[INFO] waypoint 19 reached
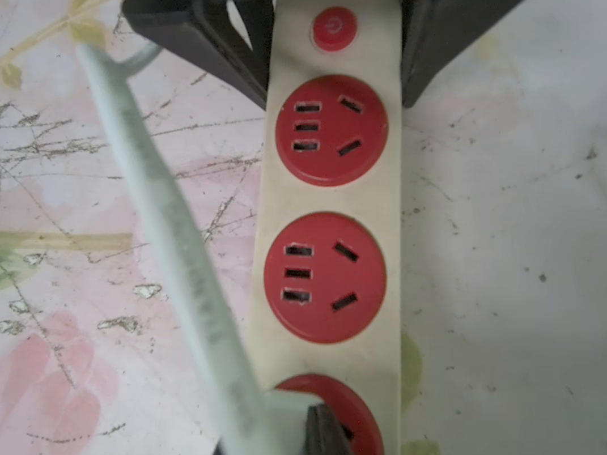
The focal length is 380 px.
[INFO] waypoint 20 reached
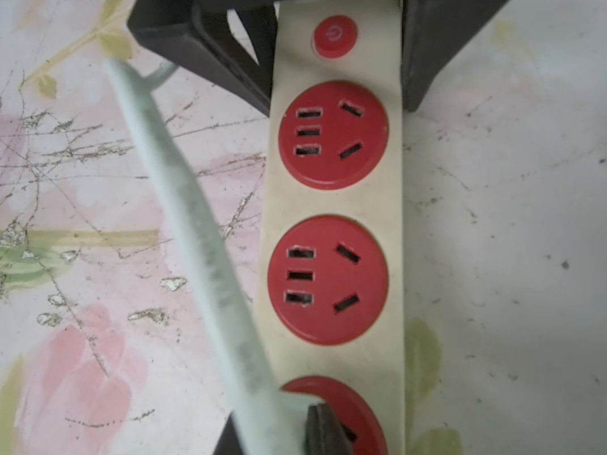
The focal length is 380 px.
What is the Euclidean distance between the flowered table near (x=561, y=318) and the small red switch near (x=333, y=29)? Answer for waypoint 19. Estimated: 4.7 inches.
